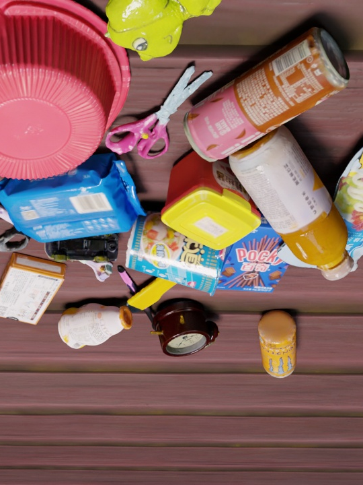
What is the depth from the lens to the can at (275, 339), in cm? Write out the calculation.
Edge pixels: (277, 309), (277, 378)
Real size across the view ≈ 11.0 cm
Apparent size = 378 − 309 = 69 px
Focal length ≈ 620 px
Distance = focal length × real size ÷ apparent size = 620 × 11.0 ÷ 69 = 98.8 cm
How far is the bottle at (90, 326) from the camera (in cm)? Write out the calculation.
Edge pixels: (58, 331), (132, 317)
Real size across the view ≈ 11.3 cm
Apparent size = √((132 − 58)² + (331 − 317)²) = 75 px
Distance = focal length × real size ÷ apparent size = 620 × 11.3 ÷ 75 = 93.4 cm
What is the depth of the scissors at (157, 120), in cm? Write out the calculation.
Edge pixels: (114, 152), (212, 72)
Real size across the view ≈ 12.5 cm
Apparent size = √((212 − 114)² + (152 − 72)²) = 127 px
Distance = focal length × real size ÷ apparent size = 620 × 12.5 ÷ 127 = 61.0 cm
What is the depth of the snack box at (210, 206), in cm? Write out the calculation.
Edge pixels: (169, 180), (260, 223)
Real size across the view ≈ 10.8 cm
Apparent size = √((260 − 169)² + (223 − 180)²) = 101 px
Distance = focal length × real size ÷ apparent size = 620 × 10.8 ÷ 101 = 66.3 cm
